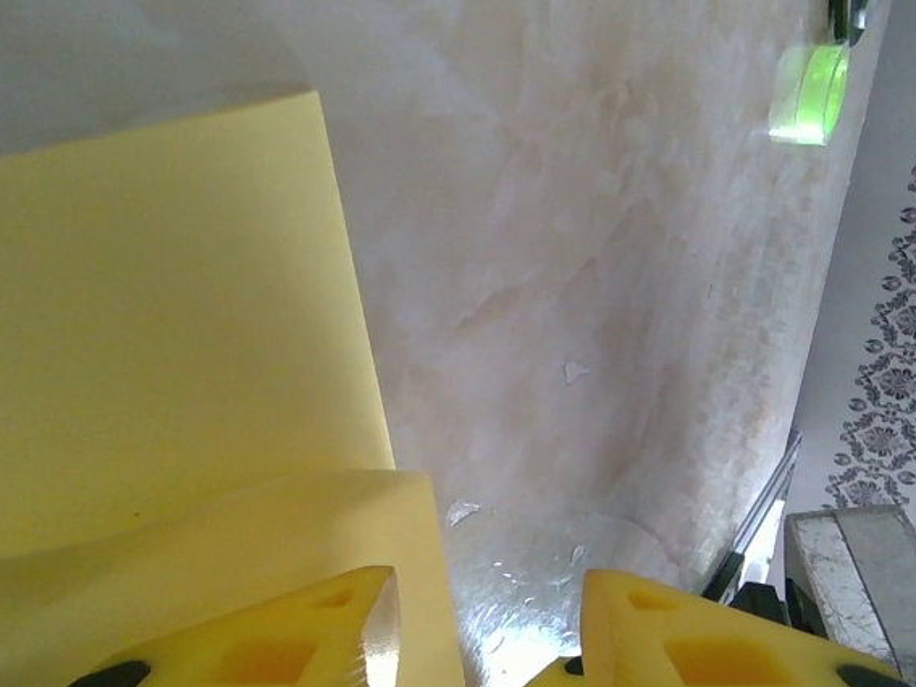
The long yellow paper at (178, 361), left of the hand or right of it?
left
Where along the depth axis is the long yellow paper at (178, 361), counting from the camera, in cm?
7.9 cm
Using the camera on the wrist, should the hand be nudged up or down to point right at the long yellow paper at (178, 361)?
up
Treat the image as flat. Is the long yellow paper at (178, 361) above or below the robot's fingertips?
above
